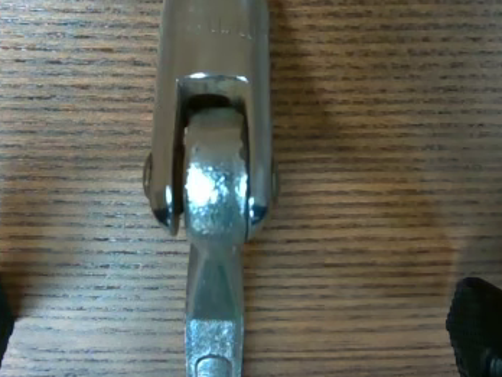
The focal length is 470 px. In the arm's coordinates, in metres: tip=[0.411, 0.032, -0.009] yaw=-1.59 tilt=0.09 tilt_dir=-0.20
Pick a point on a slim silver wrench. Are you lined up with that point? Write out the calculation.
Slim silver wrench: at (211, 178)
Where the gripper would land: (229, 300)
Offset right in the picture ≈ -0.003 m
Offset up in the picture ≈ 0.040 m
Picture right, in the arm's axes = (cos(yaw), sin(yaw)) = (cos(-1.59), sin(-1.59)) = (-0.019, -1.000)
Picture up, in the arm's axes = (-sin(yaw), cos(yaw)) = (1.000, -0.019)
Move = offset right × picture right + offset up × picture up = -0.003 × (-0.019, -1.000) + 0.040 × (1.000, -0.019) = (0.040, 0.002) m
Goal = tip + move = (0.411, 0.032) + (0.040, 0.002) = (0.451, 0.034) m
Distance to move = √(0.040² + 0.002²) = 0.040 m
Lined up (within 0.02 m)? 0.040 ≥ 0.02, so no
